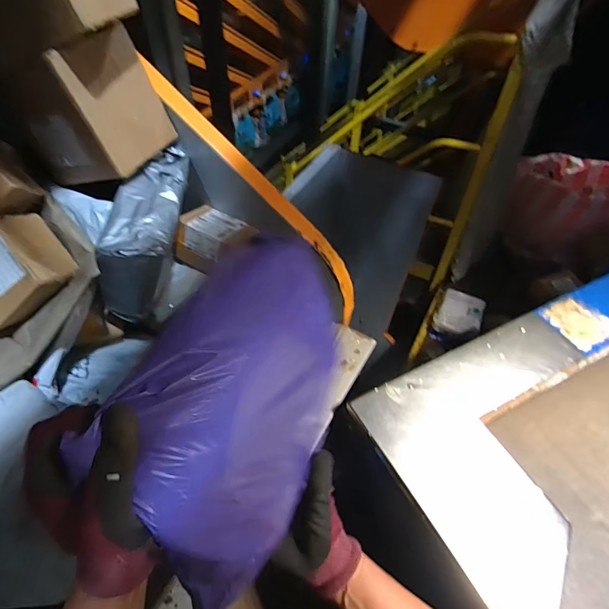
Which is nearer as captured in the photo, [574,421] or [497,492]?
[497,492]

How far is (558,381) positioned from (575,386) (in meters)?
0.027

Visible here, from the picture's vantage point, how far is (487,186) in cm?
156.2

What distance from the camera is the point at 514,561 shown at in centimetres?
50.9

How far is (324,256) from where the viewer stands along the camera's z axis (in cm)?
67.0

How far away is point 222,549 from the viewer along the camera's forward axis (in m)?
0.261

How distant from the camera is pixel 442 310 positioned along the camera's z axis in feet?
5.580

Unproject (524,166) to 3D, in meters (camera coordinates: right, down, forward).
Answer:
(1.074, -0.676, 2.086)

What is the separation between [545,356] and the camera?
26.57 inches

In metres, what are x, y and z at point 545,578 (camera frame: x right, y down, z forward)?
(0.290, 0.335, 0.486)

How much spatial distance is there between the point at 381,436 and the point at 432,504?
5.09 inches

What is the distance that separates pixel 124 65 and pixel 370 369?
1.791 metres

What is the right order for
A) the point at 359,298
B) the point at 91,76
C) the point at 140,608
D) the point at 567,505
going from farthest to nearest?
1. the point at 359,298
2. the point at 567,505
3. the point at 91,76
4. the point at 140,608

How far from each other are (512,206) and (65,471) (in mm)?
2103

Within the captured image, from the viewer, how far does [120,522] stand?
0.216 metres

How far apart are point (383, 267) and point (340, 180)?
42.0 centimetres

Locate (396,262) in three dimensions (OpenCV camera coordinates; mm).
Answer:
(380, -175, 1710)

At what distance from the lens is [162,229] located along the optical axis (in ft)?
1.781

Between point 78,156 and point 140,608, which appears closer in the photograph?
point 140,608

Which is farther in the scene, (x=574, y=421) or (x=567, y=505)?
(x=574, y=421)

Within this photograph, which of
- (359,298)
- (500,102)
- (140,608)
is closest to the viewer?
(140,608)

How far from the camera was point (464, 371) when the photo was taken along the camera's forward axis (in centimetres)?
63.1

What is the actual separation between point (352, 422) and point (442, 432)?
137mm
